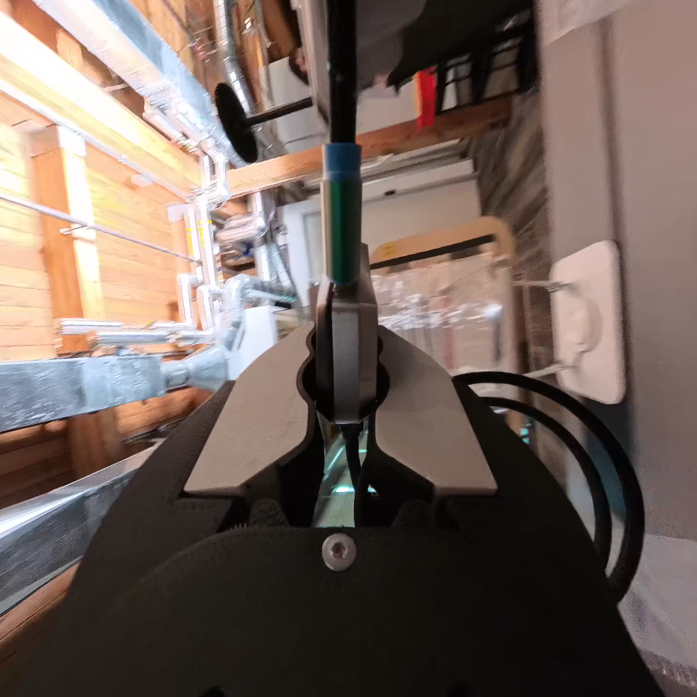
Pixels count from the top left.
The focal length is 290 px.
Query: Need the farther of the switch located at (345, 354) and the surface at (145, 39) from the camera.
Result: surface at (145, 39)
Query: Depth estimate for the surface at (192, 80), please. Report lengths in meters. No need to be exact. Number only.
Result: 2.51
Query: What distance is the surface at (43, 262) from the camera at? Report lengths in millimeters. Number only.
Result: 2049
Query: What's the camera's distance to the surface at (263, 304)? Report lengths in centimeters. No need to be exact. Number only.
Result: 364
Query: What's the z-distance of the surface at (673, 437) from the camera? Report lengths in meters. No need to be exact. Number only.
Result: 0.32
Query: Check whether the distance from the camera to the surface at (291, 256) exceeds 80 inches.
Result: yes
